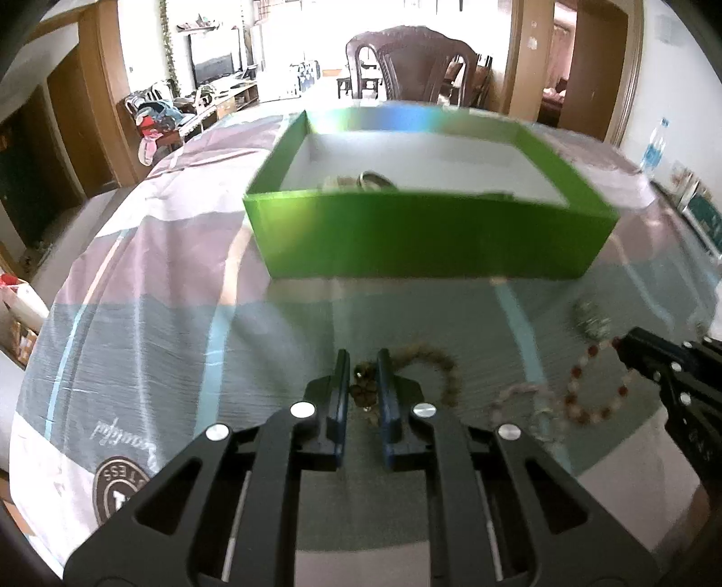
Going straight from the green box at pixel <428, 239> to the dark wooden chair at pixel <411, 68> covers 90 cm.
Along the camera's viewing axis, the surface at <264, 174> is 17 cm out.
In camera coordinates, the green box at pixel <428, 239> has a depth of 17 cm.
